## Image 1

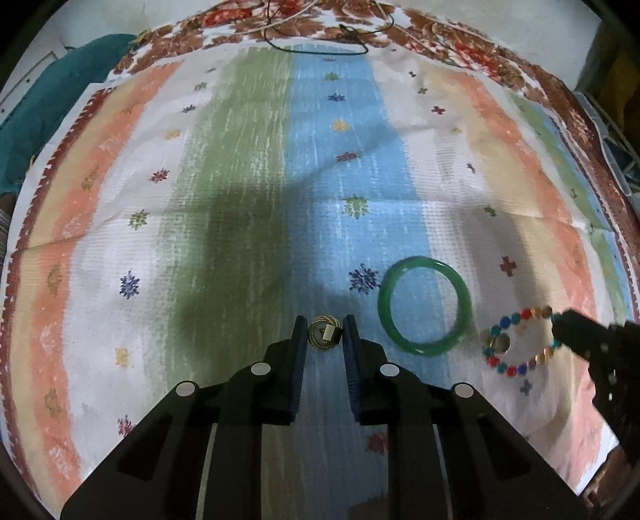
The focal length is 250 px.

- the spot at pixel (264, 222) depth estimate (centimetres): 18.3
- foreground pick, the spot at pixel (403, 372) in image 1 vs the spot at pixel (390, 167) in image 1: spot at pixel (403, 372) in image 1
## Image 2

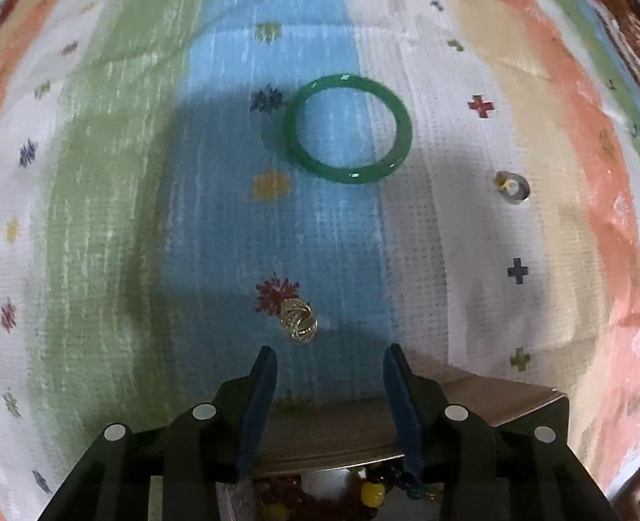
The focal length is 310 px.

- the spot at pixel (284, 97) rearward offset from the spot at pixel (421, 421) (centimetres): 9.4
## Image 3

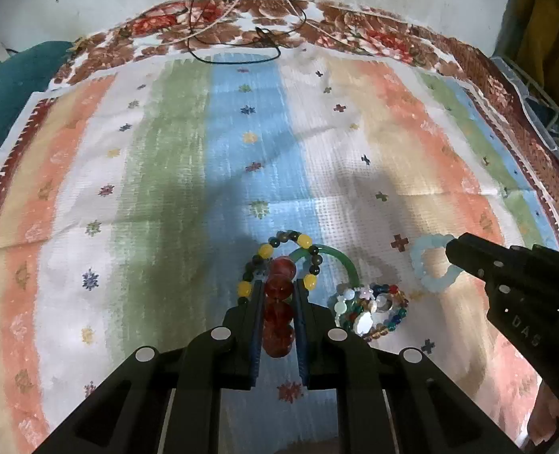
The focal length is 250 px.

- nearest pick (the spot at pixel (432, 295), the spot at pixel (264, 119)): spot at pixel (432, 295)
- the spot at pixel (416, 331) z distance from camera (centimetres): 20.1
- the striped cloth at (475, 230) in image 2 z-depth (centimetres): 16.3
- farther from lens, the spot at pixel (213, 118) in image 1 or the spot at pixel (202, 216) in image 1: spot at pixel (213, 118) in image 1
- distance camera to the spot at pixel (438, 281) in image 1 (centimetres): 17.5
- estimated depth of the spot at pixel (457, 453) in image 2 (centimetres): 5.8
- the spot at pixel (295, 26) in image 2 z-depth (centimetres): 17.2
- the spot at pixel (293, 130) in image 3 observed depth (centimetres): 31.1
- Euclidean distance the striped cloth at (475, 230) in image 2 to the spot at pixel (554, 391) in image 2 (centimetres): 10.1
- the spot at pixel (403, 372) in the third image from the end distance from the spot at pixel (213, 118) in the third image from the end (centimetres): 29.8
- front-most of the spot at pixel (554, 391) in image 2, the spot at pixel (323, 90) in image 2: spot at pixel (554, 391) in image 2
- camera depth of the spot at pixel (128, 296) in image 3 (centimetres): 19.4
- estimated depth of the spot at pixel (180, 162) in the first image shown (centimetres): 20.0
